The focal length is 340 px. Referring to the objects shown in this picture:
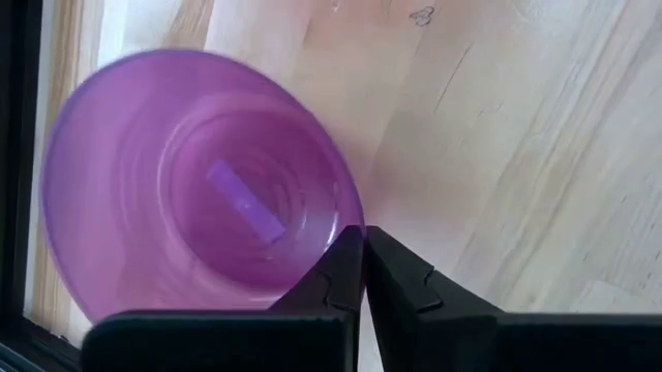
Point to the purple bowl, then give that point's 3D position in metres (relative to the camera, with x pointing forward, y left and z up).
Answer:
[198,176], at (0.127, 0.051, 0.005)

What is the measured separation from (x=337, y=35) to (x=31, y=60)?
170 mm

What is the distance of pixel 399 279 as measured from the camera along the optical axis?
70mm

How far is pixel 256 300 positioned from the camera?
0.140 metres

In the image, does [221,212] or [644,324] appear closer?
[644,324]

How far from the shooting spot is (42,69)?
182mm

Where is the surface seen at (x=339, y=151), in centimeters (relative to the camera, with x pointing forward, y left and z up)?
(14.3, -0.3, 1.6)

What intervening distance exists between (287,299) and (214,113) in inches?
3.31

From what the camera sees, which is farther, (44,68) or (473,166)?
(44,68)

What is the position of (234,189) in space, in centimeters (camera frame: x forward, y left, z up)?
(12.9, 3.8, 0.0)

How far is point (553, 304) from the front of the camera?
0.131 meters

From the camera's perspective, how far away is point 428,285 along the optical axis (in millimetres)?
67

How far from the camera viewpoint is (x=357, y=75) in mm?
136

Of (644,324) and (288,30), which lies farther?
(288,30)

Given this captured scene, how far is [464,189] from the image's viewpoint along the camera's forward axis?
132 millimetres

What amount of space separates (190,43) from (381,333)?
0.149m

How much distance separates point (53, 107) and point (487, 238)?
0.233 meters

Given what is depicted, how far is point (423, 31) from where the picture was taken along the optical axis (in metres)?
0.125
